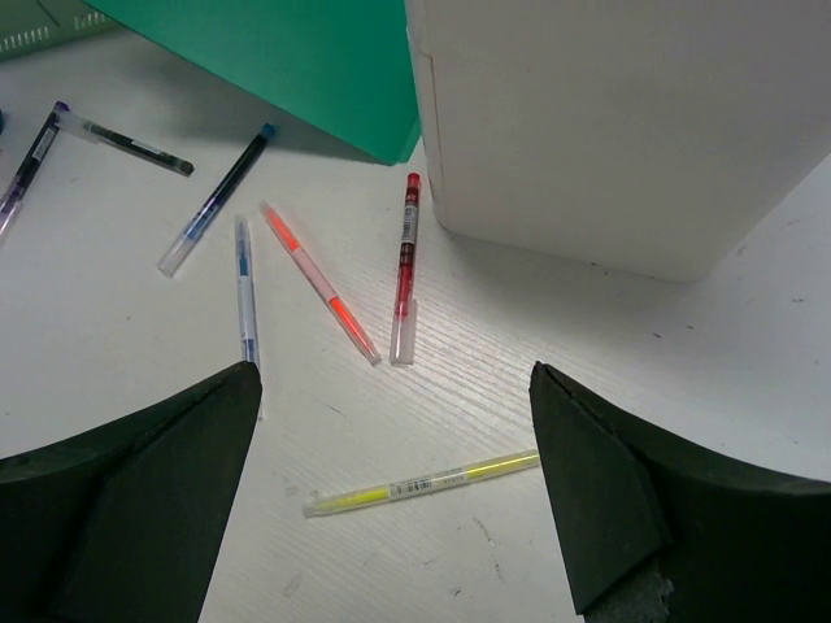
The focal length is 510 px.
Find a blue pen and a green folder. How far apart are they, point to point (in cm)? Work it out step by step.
Blue pen: at (183, 245), depth ≈ 38.1 cm
Green folder: at (327, 61), depth ≈ 37.5 cm
Difference across the image ≈ 17.5 cm
Depth difference = 38.1 − 37.5 = 0.6 cm
Total distance = √(difference across the image² + depth difference²) = √(17.5² + 0.6²) = 17.5 cm
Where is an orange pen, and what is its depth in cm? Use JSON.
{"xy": [278, 226], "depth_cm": 37.4}
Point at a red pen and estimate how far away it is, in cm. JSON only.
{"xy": [403, 344], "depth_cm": 33.4}
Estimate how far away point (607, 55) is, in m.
0.20
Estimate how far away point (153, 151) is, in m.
0.41
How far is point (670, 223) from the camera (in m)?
0.28
